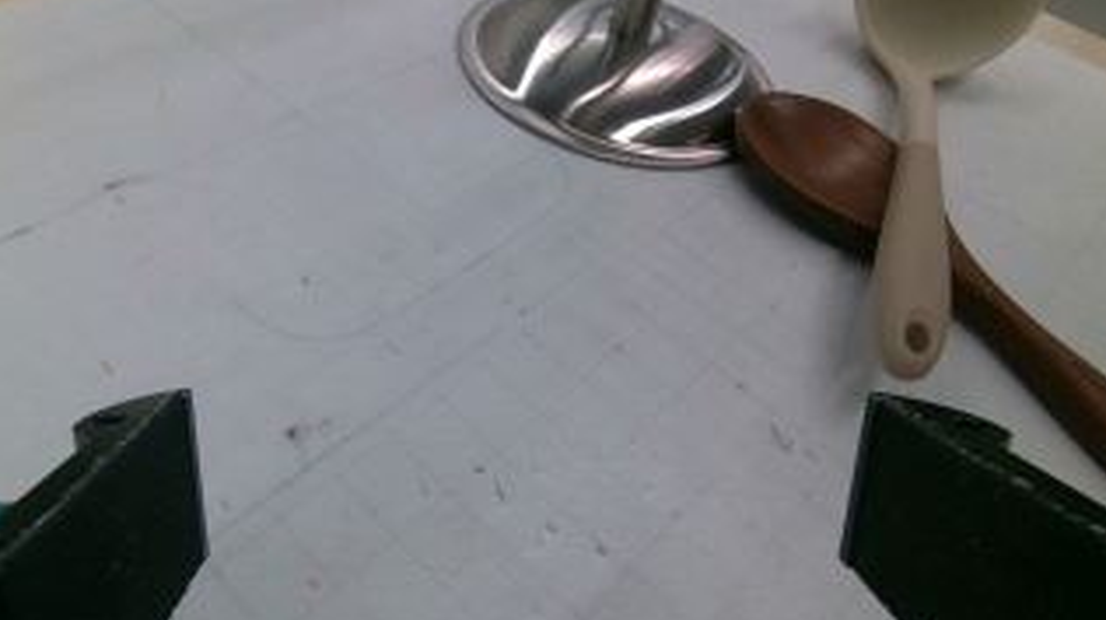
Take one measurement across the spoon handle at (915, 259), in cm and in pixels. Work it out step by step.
True size ≈ 2.2 cm
Edge pixels: (876, 259), (946, 259)
Size in the image = 946 − 876 = 70 px
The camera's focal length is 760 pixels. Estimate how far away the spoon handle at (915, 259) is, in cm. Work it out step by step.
Depth = focal length × true size / size in the image = 760 × 2.2 / 70 = 23.9 cm
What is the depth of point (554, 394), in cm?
23.2
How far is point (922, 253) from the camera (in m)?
0.248
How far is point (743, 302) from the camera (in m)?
0.268
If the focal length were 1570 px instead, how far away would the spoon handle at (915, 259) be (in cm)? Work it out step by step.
Depth = focal length × true size / size in the image = 1570 × 2.2 / 70 = 49.3 cm
